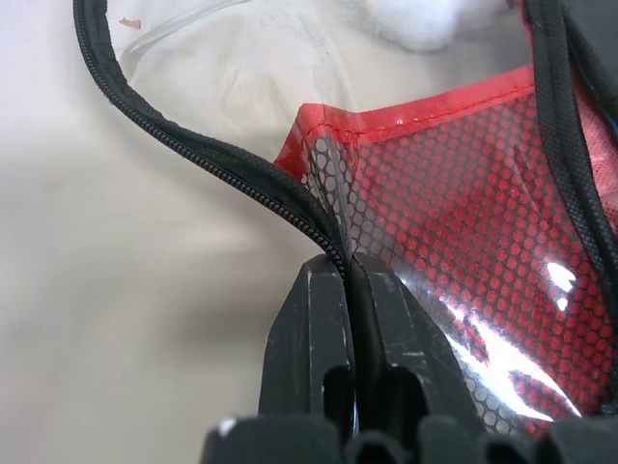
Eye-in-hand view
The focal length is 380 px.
(1) camera to the point at (565, 382) longer than camera to the point at (310, 302)?
Solution: yes
(2) Between the point at (359, 419) and the point at (406, 269), which is at greater depth?
Solution: point at (406, 269)
(3) Find the distance between the point at (359, 419) and the point at (371, 247). [cm] A rough figure will do. Digits only.
Solution: 5
(4) What's the depth to the point at (504, 247) (cm)? A rough figure will do. Digits only.
Solution: 12
(5) Depth estimate for the point at (407, 178), please. [cm] A rough figure will do. Digits only.
Solution: 12
